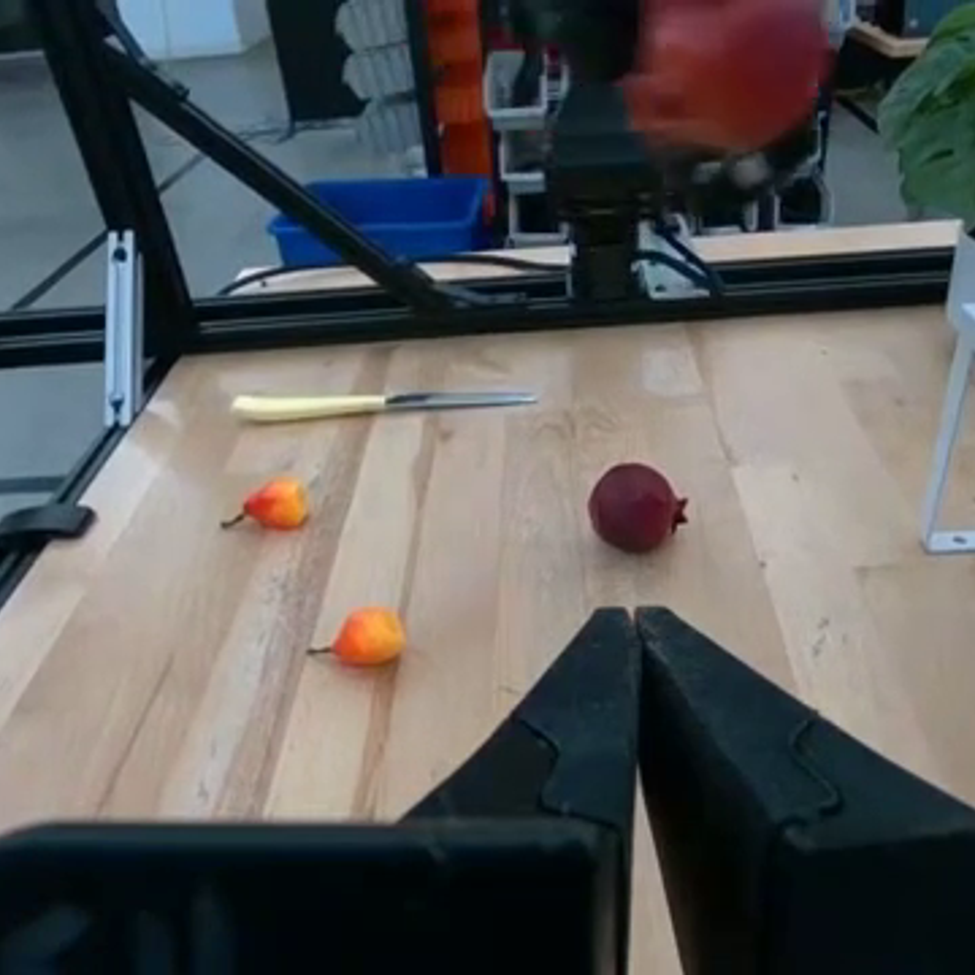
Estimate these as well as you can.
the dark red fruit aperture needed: 4.6 cm
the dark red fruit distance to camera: 46.3 cm
